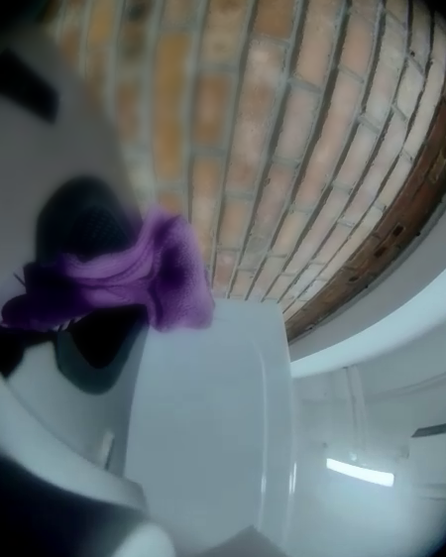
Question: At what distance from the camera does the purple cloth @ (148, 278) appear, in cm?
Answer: The estimated depth of the purple cloth @ (148, 278) from the camera is 8.4 cm.

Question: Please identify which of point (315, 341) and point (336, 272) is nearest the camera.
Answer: Looking at point (315, 341) and point (336, 272), what sits nearer the lens is point (336, 272).

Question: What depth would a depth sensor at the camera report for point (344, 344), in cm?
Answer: The camera is separated from point (344, 344) by 47.5 cm.

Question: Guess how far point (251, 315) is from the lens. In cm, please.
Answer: Looking through the camera, point (251, 315) is about 12.7 cm away.

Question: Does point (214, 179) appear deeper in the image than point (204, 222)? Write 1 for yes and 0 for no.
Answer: 0

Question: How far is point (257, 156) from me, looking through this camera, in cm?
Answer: In this image, the depth of point (257, 156) is roughly 18.4 cm.

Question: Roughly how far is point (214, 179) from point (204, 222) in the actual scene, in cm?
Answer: The real-world distance between point (214, 179) and point (204, 222) is approximately 8.3 cm.

